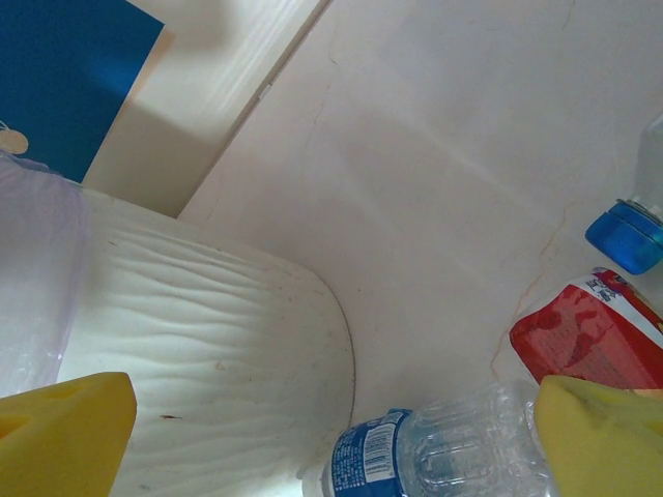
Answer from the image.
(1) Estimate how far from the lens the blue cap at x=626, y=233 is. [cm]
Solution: Around 17.7 cm.
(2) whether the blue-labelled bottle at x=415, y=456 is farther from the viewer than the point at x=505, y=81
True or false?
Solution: False.
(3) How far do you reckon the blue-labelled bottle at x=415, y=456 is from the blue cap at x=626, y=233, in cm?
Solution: Around 14.6 cm.
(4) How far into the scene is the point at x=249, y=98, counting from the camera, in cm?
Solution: Around 55.5 cm.
